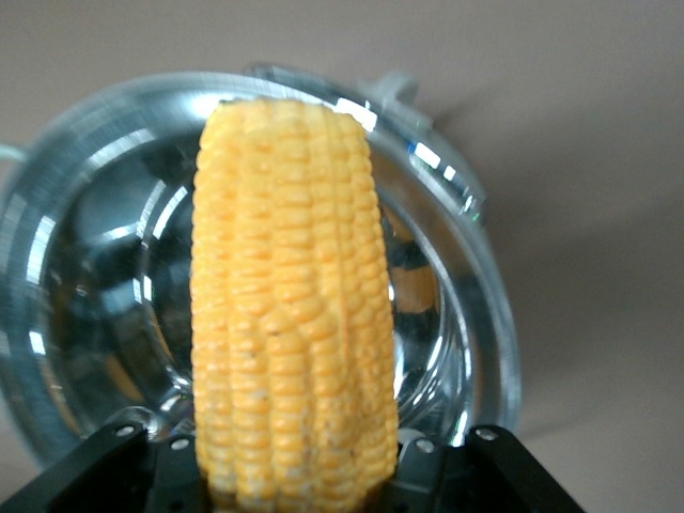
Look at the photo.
Question: What's the z-distance of point 280,342 from the camera, in centimetres? No need to be exact.
Answer: 10

Question: I'm wondering how far point 665,457 is from the knobbly yellow corn at 291,310. Give it in centimetres. No need to be exact.
Answer: 31

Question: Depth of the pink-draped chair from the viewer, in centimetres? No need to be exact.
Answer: can't see any pink-draped chair

